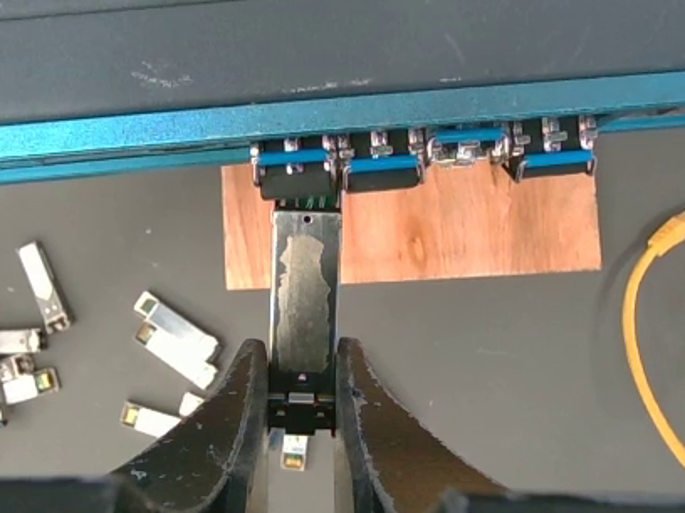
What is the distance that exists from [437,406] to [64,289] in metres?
0.237

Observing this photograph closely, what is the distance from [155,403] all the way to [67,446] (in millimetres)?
60

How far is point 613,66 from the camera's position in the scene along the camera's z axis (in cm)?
10.0

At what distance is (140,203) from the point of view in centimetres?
40.0

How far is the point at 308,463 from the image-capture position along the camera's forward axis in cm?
39.3

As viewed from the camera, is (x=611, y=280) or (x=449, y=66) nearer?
(x=449, y=66)

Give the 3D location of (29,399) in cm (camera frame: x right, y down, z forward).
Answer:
(-19.1, 8.8, 39.3)

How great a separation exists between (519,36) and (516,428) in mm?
334

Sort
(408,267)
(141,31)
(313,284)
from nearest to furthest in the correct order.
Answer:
(141,31) → (313,284) → (408,267)

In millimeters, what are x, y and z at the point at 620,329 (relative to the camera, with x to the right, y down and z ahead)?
(166, 44, 397)

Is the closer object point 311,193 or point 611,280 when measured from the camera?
point 311,193

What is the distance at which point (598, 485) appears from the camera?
39.3 cm

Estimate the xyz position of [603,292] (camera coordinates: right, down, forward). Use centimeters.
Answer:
(15.6, 2.2, 39.8)

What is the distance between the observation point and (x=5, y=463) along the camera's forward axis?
0.392 m

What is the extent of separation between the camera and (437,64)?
98mm

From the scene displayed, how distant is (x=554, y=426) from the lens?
0.395 m

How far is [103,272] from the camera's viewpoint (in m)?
0.398

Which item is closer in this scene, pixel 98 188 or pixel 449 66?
pixel 449 66

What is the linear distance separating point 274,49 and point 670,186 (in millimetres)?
368

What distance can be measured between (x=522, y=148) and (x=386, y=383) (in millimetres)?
300

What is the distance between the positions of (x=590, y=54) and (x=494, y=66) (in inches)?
0.58

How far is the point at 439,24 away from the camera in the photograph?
9.8cm

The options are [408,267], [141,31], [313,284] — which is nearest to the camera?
[141,31]
